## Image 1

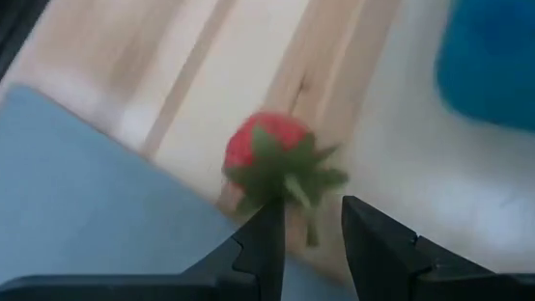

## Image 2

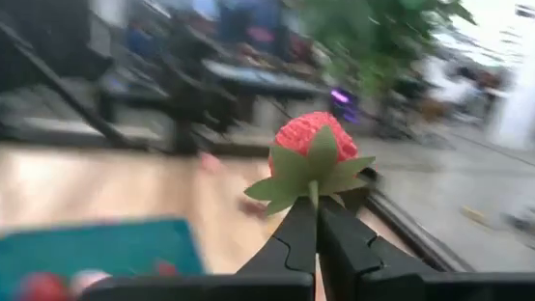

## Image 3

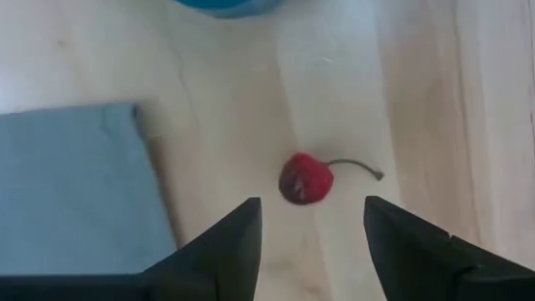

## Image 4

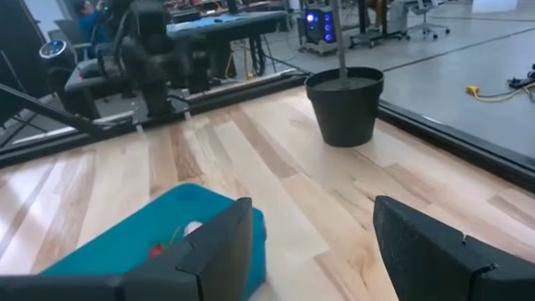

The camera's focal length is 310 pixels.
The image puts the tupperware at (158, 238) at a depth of 12.8 in.
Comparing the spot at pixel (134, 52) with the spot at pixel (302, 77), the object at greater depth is the spot at pixel (302, 77).
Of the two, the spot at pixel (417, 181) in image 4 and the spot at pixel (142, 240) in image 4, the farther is the spot at pixel (417, 181) in image 4.
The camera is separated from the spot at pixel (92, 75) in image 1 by 6.3 in.
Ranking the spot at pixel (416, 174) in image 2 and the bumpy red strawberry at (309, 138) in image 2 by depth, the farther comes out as the spot at pixel (416, 174) in image 2.
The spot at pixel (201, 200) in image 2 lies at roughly 21.9 in from the camera.
